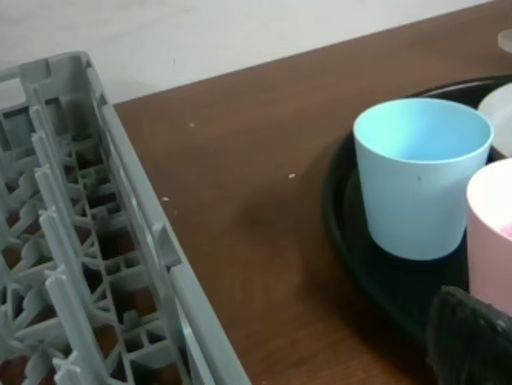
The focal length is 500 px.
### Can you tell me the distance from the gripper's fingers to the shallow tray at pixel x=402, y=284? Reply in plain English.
Distance from the claw tips to the shallow tray at pixel x=402, y=284 is estimated at 25.4cm.

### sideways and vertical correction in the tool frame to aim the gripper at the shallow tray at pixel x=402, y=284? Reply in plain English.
In the gripper frame, pointing the fingers straight at the shallow tray at pixel x=402, y=284 calls for a shift of 13.1cm to the right and 14.2cm down.

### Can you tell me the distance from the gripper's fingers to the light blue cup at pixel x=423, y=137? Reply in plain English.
Distance from the claw tips to the light blue cup is estimated at 28.0cm.

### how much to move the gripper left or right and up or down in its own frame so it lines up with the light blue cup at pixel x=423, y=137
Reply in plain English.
To center the light blue cup at pixel x=423, y=137 on the tool axis, the gripper moves 15.3cm to the right and 7.0cm down.

